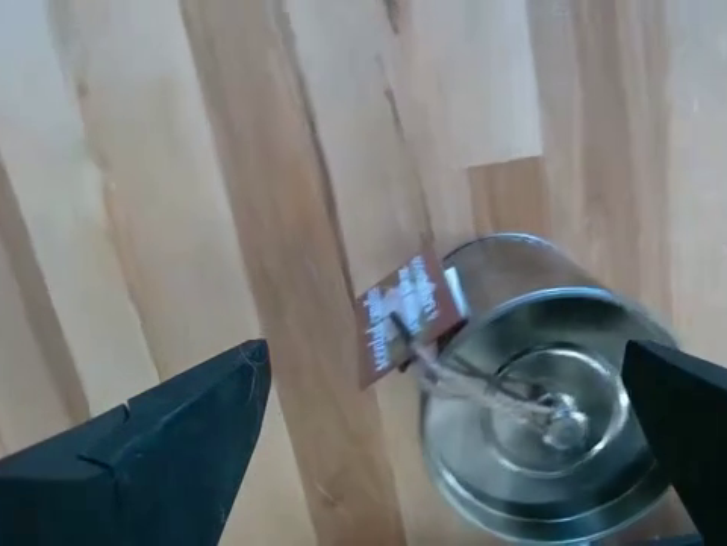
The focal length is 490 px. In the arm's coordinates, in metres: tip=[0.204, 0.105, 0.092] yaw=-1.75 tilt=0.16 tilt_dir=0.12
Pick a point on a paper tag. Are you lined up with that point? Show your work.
Paper tag: pixel (411, 314)
Where the gripper would land: (455, 335)
Error right in the image ≈ -0.012 m
Error up in the image ≈ 0.000 m
Image right, in the arm's axes = (cos(yaw), sin(yaw)) = (cos(-1.75), sin(-1.75)) = (-0.178, -0.984)
Image up, in the arm's axes = (-sin(yaw), cos(yaw)) = (0.984, -0.178)
Move = error right · image right + error up · image up = -0.012 · (-0.178, -0.984) + 0.000 · (0.984, -0.178) = (0.002, 0.012) m
Target = tip + move = (0.204, 0.105) + (0.002, 0.012) = (0.206, 0.117) m
Distance to move = √(0.002² + 0.012²) = 0.012 m
Lined up (within 0.02 m)? 0.012 < 0.02, so yes
